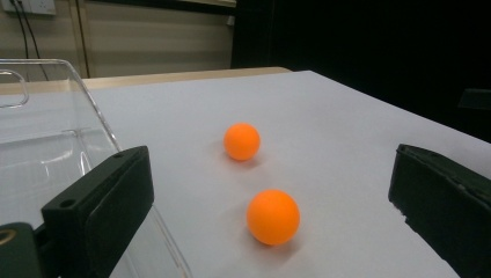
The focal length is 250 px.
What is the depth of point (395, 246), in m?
0.214
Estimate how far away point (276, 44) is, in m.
1.385
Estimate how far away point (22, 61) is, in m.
0.216
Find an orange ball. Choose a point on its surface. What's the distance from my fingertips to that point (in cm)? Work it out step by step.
Where the fingertips would meet: pixel (267, 155), depth ≈ 11.4 cm
Orange ball: pixel (273, 212), depth ≈ 17.5 cm
Forward = object depth - fingertip depth = 17.5 - 11.4 = 6.1 cm
Right of the fingertips ≈ 1.0 cm
Down from the fingertips ≈ 4.4 cm
Distance = sqrt(forward^2 + right^2 + down^2) = sqrt(6.1^2 + 1.0^2 + 4.4^2) = 7.6 cm
